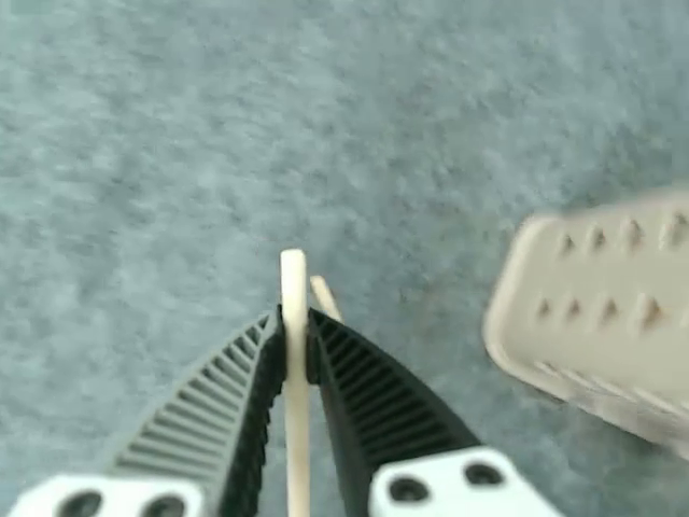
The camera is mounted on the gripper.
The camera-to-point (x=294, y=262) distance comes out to 13.1 cm.
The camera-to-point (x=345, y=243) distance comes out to 19.8 cm.
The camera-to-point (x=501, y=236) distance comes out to 21.2 cm.
